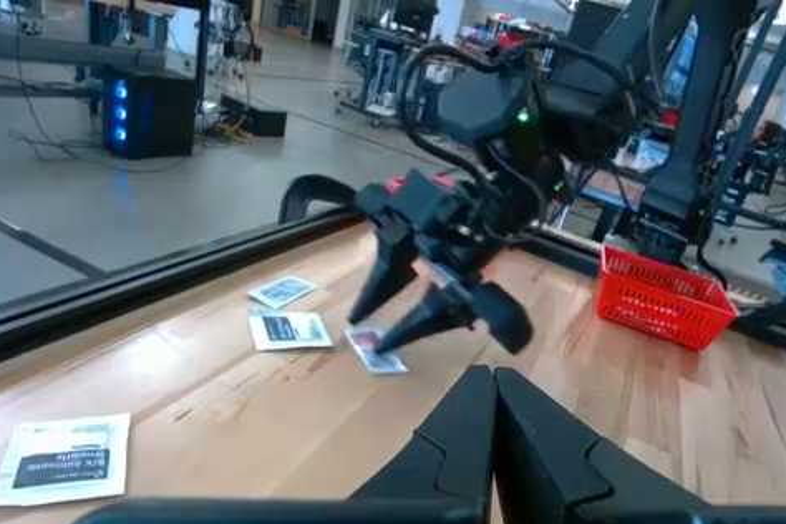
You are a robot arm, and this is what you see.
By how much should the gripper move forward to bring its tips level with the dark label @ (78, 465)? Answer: Looks like 11.9cm.
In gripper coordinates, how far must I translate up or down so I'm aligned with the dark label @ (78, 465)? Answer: Go 10.7cm down.
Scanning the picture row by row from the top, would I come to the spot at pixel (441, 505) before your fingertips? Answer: No.
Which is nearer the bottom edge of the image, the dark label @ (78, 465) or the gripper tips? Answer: The dark label @ (78, 465) is nearer the bottom of the image than the gripper tips.
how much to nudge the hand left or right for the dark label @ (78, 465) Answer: 19.2cm left, more or less.
